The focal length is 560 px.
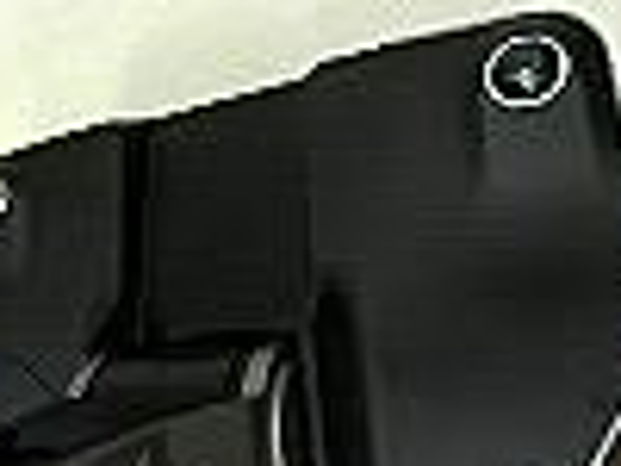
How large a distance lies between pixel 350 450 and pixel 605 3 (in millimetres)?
584

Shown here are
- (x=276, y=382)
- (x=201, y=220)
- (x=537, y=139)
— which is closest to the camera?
(x=276, y=382)

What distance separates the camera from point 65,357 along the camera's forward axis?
52.5 centimetres

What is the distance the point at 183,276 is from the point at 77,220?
0.130 metres

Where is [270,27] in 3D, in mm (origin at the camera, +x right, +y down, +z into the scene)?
(-61, -301, 824)

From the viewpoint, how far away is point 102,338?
0.510 meters

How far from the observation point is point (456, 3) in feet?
2.458

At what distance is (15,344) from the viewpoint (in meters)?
0.555

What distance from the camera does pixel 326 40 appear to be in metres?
0.797

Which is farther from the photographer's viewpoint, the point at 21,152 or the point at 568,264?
the point at 21,152

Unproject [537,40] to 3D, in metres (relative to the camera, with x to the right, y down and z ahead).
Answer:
(0.161, -0.139, 0.429)

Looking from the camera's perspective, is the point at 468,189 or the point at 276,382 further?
the point at 468,189

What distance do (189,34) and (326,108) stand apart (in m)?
0.482

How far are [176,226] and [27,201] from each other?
0.180 m

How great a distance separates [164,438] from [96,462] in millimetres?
60

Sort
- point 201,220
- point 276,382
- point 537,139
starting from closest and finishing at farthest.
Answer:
1. point 276,382
2. point 537,139
3. point 201,220

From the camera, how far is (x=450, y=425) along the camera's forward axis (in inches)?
15.93

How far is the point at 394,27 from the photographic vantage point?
770 mm

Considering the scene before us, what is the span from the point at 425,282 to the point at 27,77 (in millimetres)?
853

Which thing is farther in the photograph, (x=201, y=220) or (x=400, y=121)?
(x=201, y=220)

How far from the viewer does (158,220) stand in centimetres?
56.4

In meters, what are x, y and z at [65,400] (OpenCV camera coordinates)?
(-0.176, 0.121, 0.383)

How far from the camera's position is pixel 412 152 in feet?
1.474
